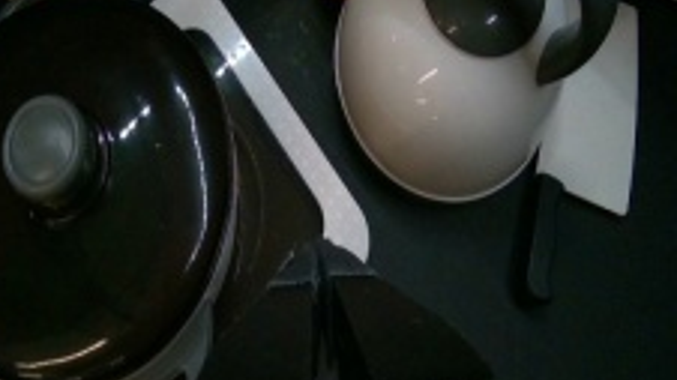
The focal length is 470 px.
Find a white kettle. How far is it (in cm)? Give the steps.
Location: (459, 31)
Opposite edges: (343, 16), (616, 7)
Size in the image = √((616 − 343)² + (16 − 7)²) = 273 px
Physical size ≈ 11.6 cm
Depth = focal length × physical size / size in the image = 470 × 11.6 / 273 = 20.0 cm
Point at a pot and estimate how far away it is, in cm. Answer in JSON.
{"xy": [76, 187], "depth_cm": 13.9}
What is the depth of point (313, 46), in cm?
27.2
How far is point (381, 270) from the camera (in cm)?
24.8
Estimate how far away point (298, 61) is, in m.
0.270
